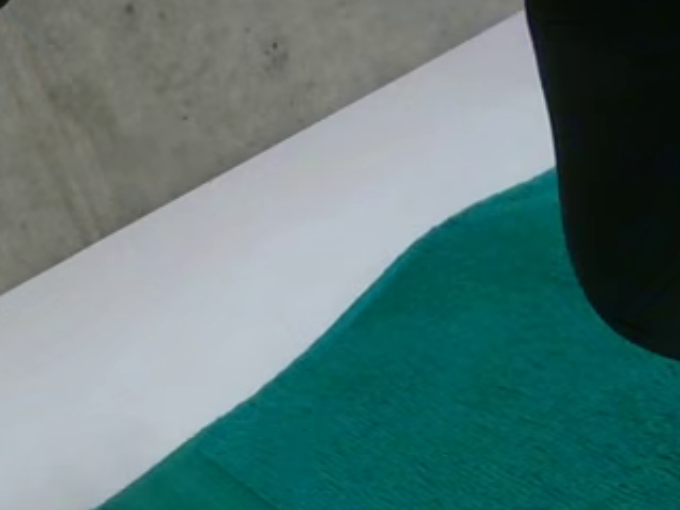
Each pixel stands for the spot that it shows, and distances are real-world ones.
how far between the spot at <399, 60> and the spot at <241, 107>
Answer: ~180 mm
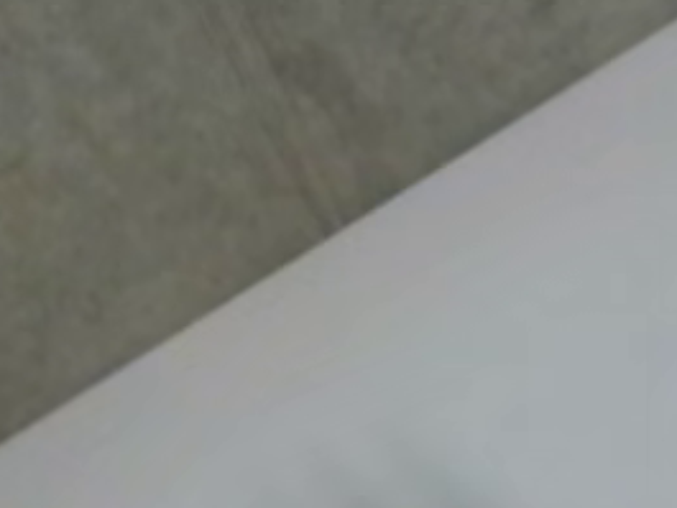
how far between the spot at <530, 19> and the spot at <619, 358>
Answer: ~376 mm
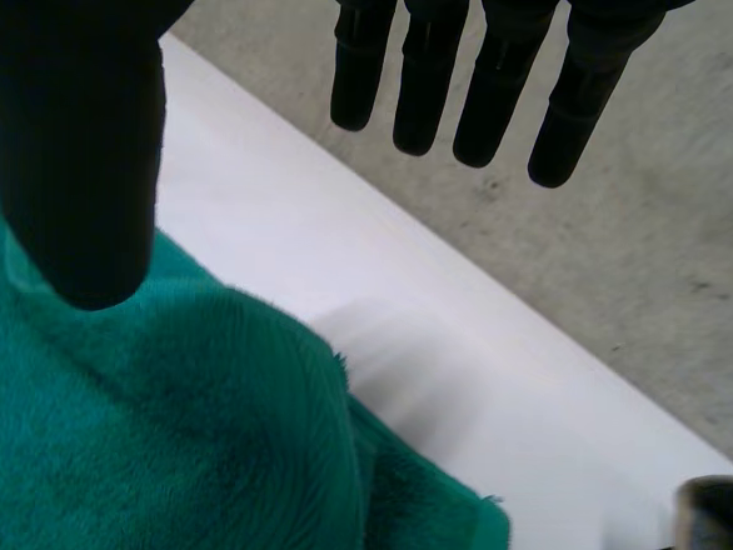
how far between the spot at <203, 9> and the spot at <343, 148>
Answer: ~291 mm
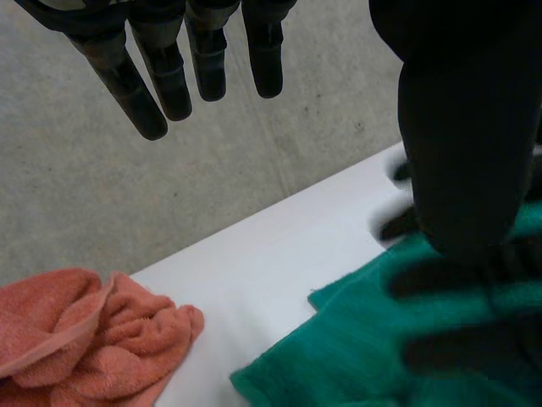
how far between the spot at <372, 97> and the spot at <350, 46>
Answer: ~118 mm
